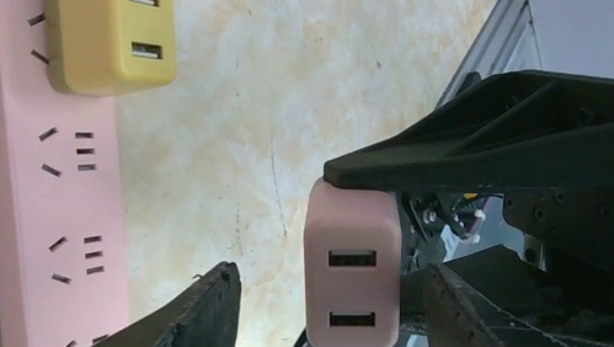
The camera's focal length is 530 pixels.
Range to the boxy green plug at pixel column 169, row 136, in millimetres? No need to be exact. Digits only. not found
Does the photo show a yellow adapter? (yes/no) yes
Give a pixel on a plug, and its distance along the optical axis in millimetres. column 353, row 282, 139mm
